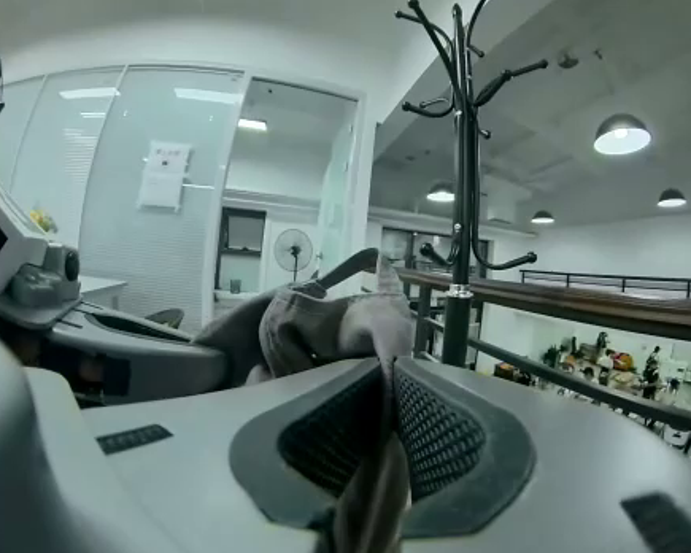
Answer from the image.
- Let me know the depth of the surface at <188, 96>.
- Somewhere near 139.0 cm.
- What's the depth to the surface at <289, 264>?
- It's roughly 441.9 cm from the lens.
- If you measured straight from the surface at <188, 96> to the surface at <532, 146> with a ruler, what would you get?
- roughly 466.6 cm
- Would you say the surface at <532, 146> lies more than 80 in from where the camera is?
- Yes
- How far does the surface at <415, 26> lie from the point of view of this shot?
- It's roughly 116.4 cm from the lens.
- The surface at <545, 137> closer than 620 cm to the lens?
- Yes
